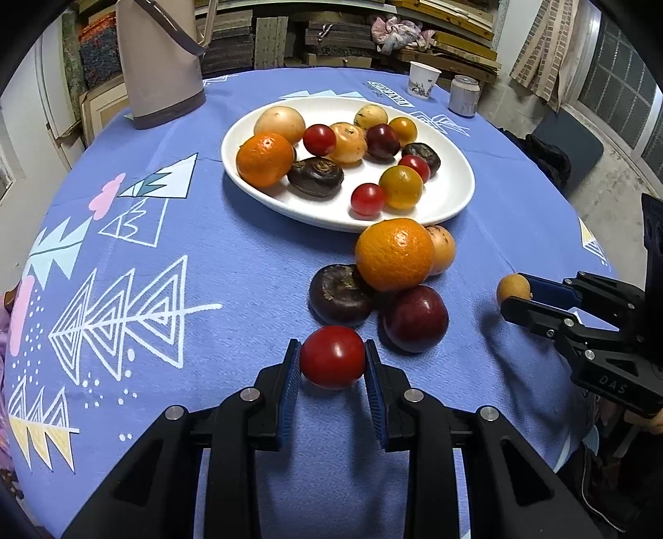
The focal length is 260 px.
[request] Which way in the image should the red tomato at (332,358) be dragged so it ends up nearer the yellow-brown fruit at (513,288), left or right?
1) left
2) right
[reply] 2) right
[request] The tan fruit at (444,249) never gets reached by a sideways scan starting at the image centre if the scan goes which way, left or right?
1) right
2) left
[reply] 2) left
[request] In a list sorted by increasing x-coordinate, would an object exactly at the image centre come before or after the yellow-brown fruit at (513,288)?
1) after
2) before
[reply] 2) before
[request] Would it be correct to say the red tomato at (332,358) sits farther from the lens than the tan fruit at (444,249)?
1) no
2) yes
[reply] 1) no
